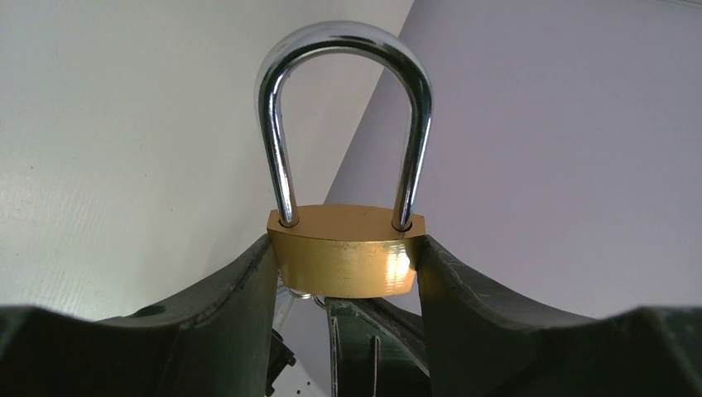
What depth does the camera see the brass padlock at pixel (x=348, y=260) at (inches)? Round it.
Roughly 5 in
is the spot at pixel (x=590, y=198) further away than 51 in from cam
No
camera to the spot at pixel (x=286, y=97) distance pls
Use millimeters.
Roughly 478 mm
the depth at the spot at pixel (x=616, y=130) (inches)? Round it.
Roughly 24 in
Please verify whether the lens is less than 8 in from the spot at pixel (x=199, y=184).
No
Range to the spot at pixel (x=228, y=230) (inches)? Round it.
Roughly 20 in
